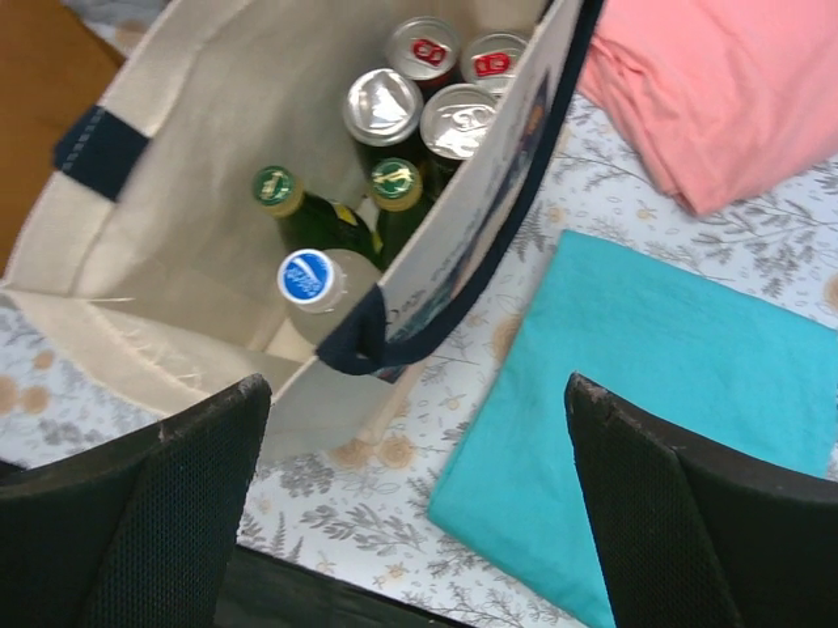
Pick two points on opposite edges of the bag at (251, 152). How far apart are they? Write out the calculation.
Real size ≈ 22.5 cm
Edges: (107, 91), (500, 259)
Size in the image = √((500 - 107)² + (259 - 91)²) = 427 px
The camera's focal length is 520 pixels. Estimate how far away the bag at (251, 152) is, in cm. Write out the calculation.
Distance = focal length × real size / size in the image = 520 × 22.5 / 427 = 27.4 cm
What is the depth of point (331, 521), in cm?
44.2
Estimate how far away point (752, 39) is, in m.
0.450
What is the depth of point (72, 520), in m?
0.065
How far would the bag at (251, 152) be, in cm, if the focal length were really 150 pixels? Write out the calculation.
Distance = focal length × real size / size in the image = 150 × 22.5 / 427 = 7.9 cm
